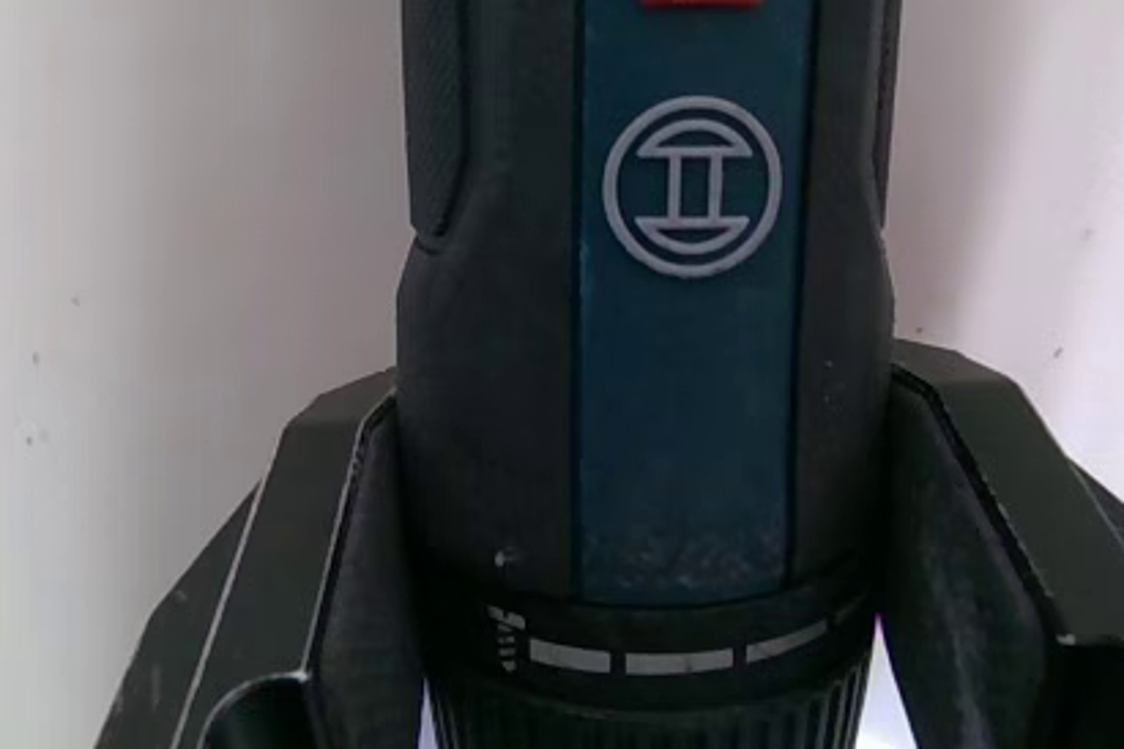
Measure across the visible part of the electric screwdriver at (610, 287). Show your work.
Real size ≈ 3.4 cm
Edges: (400, 287), (887, 287)
Apparent size = 887 - 400 = 487 px
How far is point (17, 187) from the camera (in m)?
0.104
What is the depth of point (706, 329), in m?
0.071
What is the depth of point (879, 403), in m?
0.078
